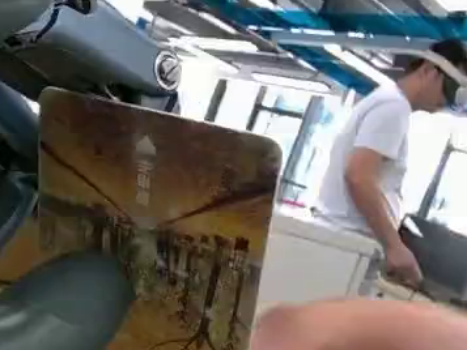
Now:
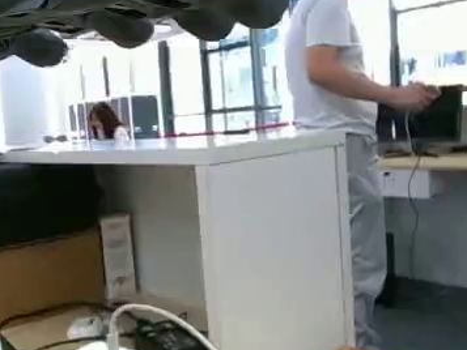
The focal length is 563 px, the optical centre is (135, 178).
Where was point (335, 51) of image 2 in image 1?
[380, 159]
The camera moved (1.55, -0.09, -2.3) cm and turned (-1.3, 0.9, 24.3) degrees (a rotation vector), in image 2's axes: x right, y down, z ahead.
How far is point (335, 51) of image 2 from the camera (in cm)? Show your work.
Match in image 1: (380, 159)
Lens distortion: small
Without the rotation = (380, 159) rotated by (1.3, -0.9, -24.3) degrees = (339, 50)
Parallax in x = 339 - 335 = 4 px, too small to triangulate
Depth ~ 169.9 cm
